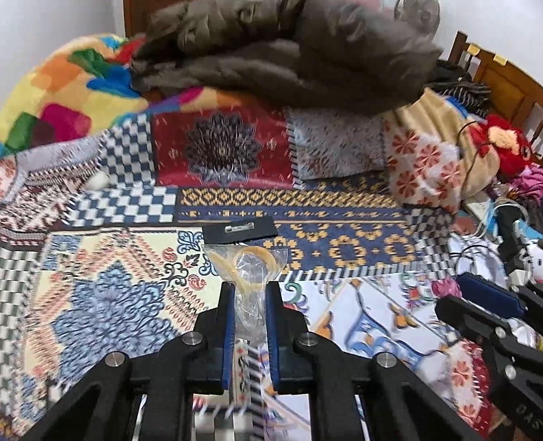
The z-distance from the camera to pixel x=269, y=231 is 25.6 cm.
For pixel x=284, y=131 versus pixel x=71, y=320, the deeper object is pixel x=284, y=131.
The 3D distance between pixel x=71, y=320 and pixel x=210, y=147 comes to 28.5 cm.
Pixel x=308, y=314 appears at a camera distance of 21.0 cm.
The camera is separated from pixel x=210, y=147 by 34.7 cm.
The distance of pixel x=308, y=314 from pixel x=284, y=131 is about 24.8 cm.
